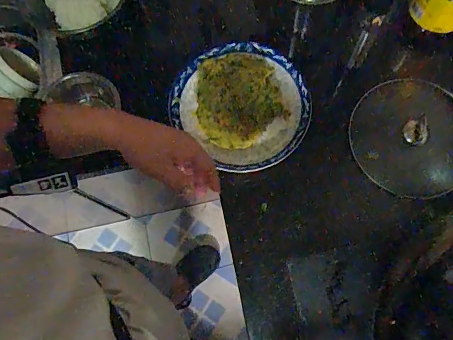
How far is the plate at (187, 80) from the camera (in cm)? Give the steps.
Opposite edges: (167, 107), (311, 107)
Physical size ≈ 27.5 cm
Apparent size = 311 - 167 = 144 px
Focal length ≈ 380 px
Distance from the camera = focal length · physical size / apparent size = 380 · 27.5 / 144 = 72.6 cm
